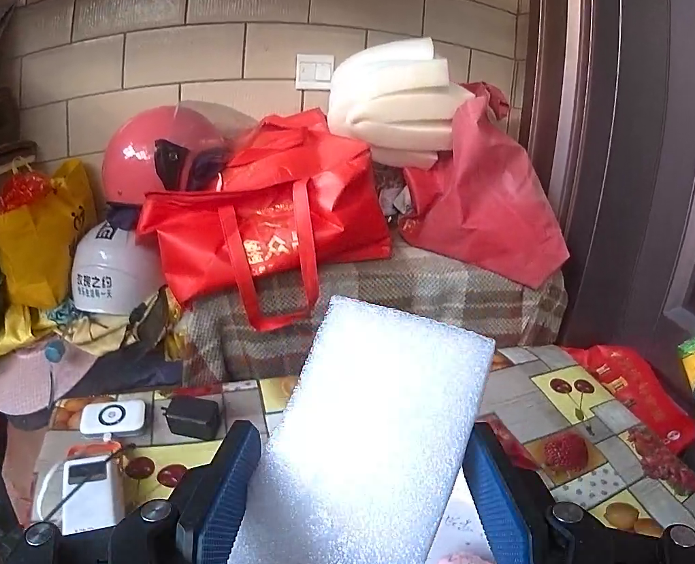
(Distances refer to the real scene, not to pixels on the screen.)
The point at <286, 458> lies at a distance from the point at <89, 483> of about 40.5 centimeters.
From where the picture was taken, the point at <67, 345> is about 64.5 centimeters away.
The point at <120, 467> sits 40.4 centimeters from the camera.
Relative to the camera, the point at <571, 111> sits at a depth of 74.8 centimeters.
Out of the point at <24, 476> and the point at <286, 458>, the one further from the camera is the point at <24, 476>.
The picture puts the point at <89, 483> at a depth of 35.2 centimeters.
